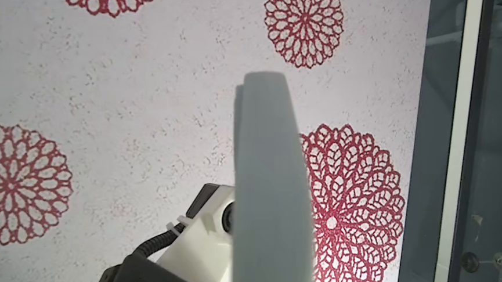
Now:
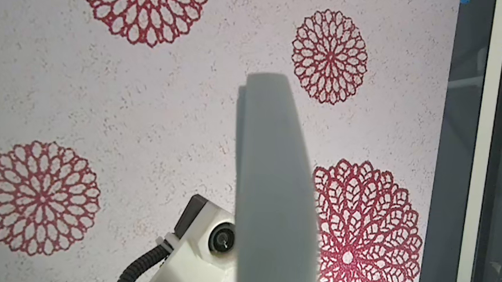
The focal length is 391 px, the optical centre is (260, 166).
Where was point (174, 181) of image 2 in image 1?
[149, 158]
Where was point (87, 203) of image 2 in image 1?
[59, 187]
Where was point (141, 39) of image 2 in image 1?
[103, 9]
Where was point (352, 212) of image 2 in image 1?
[334, 177]
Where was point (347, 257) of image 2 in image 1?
[331, 222]
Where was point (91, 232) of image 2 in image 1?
[67, 216]
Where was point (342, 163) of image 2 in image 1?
[321, 128]
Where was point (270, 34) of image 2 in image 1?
out of view
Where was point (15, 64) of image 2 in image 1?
out of view
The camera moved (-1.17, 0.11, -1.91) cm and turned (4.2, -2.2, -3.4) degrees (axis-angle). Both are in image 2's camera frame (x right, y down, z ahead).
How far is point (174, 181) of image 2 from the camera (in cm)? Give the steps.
Match in image 1: (149, 158)
Lens distortion: small
With the camera's turn undone = (149, 158) rotated by (-4.2, 2.2, 3.4) degrees = (165, 181)
Shift in x = 165 − 174 = -9 px, too small to triangulate
Depth ≈ 68.9 cm
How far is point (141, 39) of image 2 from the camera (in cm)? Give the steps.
Match in image 1: (103, 9)
Lens distortion: small, but non-square pixels can throw off triangulation
Depth ≈ 65.5 cm
